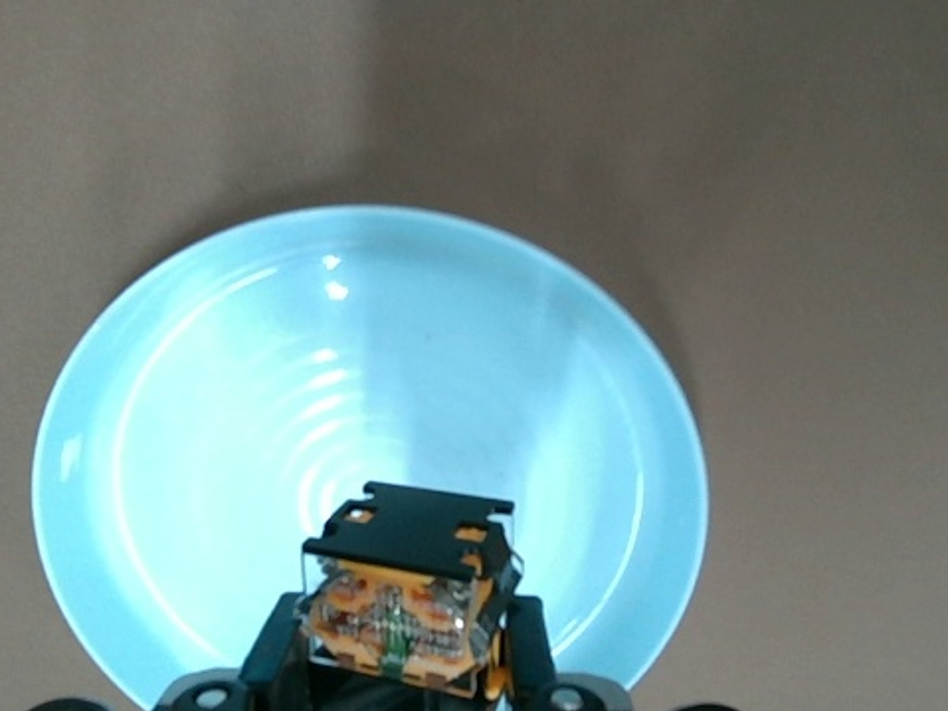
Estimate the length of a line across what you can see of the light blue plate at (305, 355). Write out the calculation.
Actual size ~ 17.5 cm
Edges: (34, 465), (696, 436)
Size in the image = sqrt((696 - 34)**2 + (465 - 436)**2) = 663 px
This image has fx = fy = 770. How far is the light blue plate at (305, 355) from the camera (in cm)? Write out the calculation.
Distance = focal length * actual size / size in the image = 770 * 17.5 / 663 = 20.3 cm
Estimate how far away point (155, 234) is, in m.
0.20
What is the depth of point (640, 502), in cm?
22.0
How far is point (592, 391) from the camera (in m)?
0.21
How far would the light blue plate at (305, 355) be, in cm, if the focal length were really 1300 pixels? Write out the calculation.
Distance = focal length * actual size / size in the image = 1300 * 17.5 / 663 = 34.3 cm
